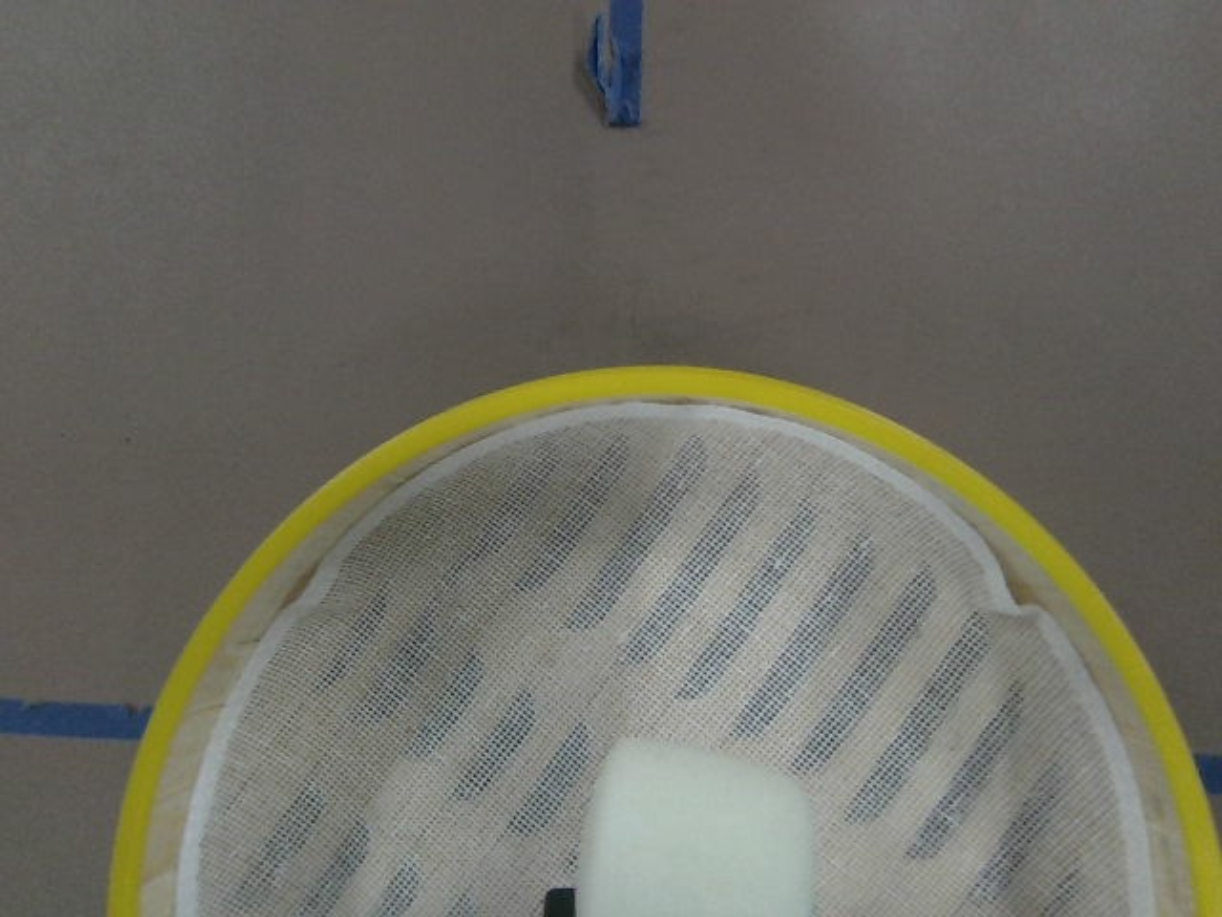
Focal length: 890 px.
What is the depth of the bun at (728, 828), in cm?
12.5
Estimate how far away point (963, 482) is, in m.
0.18
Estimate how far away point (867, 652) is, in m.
0.21
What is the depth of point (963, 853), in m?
0.20
